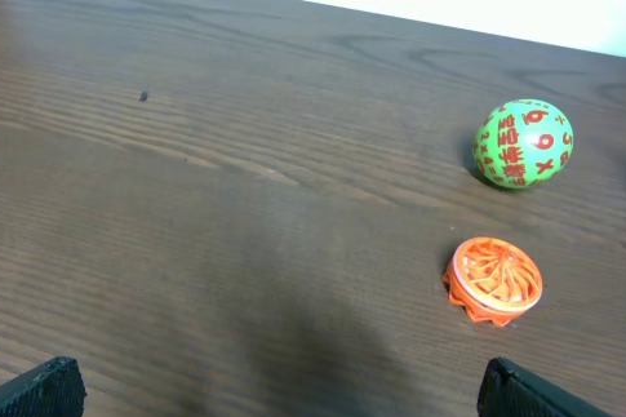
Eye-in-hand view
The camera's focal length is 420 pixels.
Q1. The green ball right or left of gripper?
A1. right

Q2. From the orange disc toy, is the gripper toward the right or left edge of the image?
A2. left

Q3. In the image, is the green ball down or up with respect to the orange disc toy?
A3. up

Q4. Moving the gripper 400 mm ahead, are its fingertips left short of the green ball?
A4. no

